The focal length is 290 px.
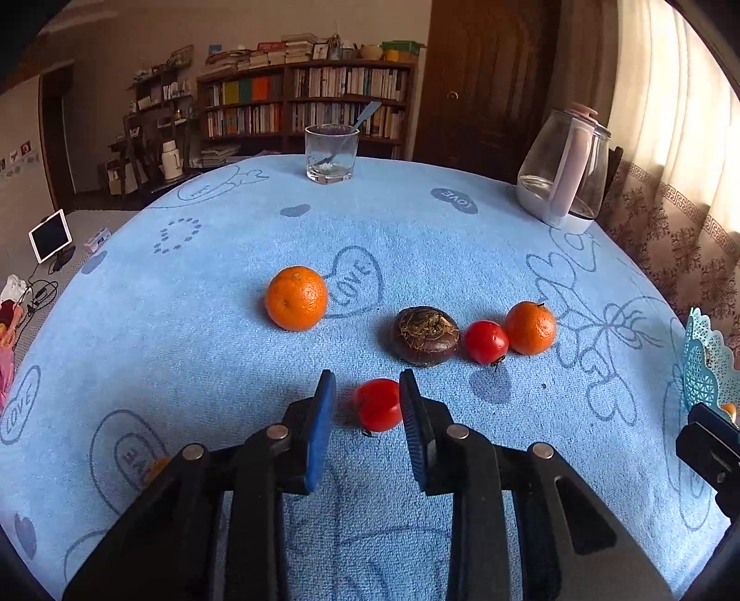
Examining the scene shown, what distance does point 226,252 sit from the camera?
0.739ft

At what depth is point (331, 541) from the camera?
0.300 ft

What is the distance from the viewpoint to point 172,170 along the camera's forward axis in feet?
4.408

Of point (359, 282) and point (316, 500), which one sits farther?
point (359, 282)

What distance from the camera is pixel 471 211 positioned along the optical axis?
337 mm

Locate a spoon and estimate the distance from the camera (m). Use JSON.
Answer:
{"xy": [368, 113], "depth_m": 0.295}

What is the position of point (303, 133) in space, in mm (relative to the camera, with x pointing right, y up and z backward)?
(-438, 1169, -1653)

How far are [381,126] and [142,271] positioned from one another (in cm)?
177.1

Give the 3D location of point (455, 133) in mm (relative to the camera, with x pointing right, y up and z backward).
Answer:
(592, 1153, -1603)

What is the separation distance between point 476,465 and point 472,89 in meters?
2.058

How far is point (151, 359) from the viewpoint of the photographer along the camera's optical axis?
0.143m

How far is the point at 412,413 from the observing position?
92 millimetres

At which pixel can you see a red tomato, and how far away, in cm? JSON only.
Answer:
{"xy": [378, 405], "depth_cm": 12.6}

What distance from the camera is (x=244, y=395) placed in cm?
14.1

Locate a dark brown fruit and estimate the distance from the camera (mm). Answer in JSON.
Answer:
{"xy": [424, 335], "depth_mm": 158}

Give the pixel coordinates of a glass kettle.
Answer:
(562, 174)

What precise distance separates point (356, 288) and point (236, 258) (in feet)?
0.352

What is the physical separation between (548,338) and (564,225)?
0.951 ft

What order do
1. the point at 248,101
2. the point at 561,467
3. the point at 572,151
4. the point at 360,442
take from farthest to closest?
the point at 248,101
the point at 572,151
the point at 360,442
the point at 561,467

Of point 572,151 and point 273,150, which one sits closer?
point 572,151

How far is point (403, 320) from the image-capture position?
16.8 cm
